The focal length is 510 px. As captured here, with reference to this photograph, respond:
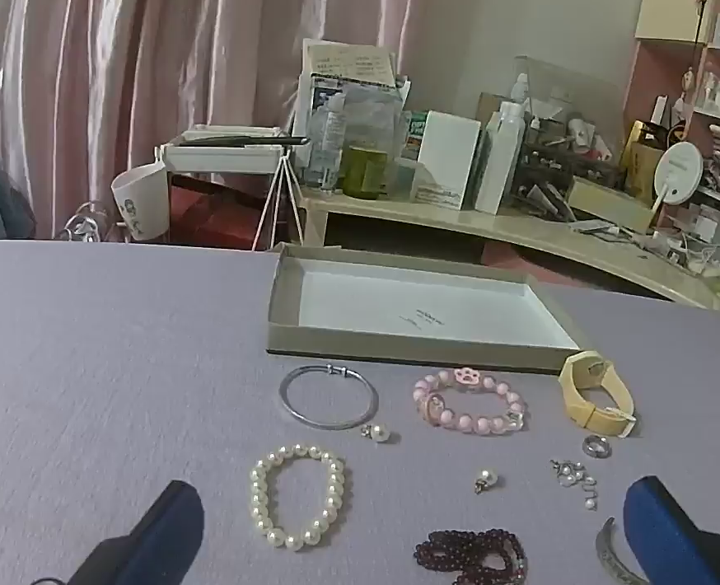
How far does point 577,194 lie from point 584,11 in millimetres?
586

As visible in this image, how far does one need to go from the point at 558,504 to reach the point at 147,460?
10.15 inches

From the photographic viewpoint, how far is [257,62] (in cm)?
108.7

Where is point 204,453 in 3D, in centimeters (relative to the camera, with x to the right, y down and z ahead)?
(-9.7, 9.6, 29.0)

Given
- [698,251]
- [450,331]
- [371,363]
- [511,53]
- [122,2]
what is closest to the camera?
[371,363]

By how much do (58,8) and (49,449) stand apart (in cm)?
113.2

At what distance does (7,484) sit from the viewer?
232mm

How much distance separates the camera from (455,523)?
263mm

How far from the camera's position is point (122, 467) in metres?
0.267

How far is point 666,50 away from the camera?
1171mm

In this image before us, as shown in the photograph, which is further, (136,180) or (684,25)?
(684,25)

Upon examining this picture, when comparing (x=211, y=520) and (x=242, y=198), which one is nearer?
(x=211, y=520)

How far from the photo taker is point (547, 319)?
1.741 feet

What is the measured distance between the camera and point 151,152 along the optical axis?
3.662 feet

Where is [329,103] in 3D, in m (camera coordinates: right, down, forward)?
(-0.062, -0.346, 0.884)

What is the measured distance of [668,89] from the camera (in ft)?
4.152

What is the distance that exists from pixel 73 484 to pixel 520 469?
11.19 inches
